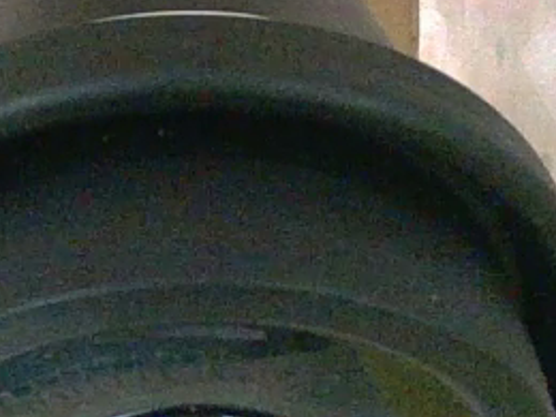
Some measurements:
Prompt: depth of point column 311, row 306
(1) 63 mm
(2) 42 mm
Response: (1)

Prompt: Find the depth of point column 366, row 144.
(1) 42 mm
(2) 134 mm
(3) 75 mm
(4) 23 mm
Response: (3)

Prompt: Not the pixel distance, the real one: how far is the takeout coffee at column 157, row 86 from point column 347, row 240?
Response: 19 mm

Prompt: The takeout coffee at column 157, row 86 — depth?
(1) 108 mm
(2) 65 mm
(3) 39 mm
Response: (2)

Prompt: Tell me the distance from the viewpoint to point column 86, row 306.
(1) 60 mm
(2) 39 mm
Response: (1)

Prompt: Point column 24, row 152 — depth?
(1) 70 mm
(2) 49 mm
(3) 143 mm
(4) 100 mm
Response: (1)

